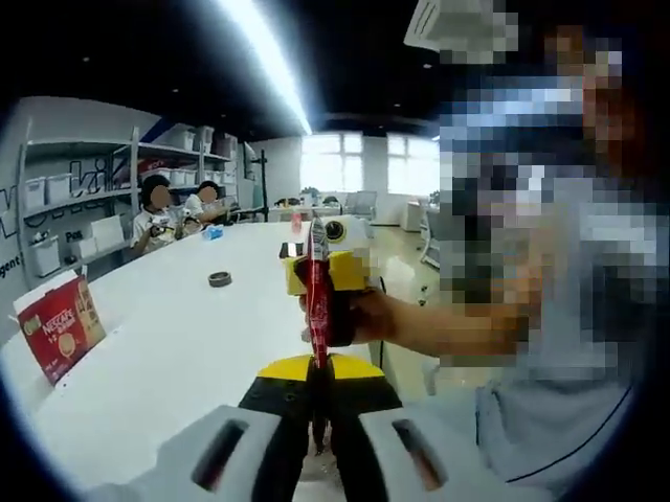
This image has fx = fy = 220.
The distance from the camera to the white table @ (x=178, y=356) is 32.9 cm.
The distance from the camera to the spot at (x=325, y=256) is 13.5 cm.
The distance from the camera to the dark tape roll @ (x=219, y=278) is 65.4 cm.
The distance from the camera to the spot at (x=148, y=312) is 45.8 cm.
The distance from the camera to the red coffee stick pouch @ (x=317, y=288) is 12.6 cm.
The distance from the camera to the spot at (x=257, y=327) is 45.1 cm.
